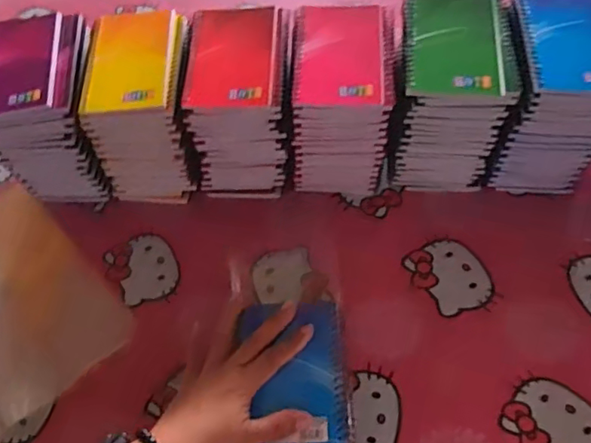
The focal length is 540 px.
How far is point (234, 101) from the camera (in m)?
0.529
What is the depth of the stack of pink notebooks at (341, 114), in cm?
57.1
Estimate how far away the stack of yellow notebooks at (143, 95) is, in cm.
58.6
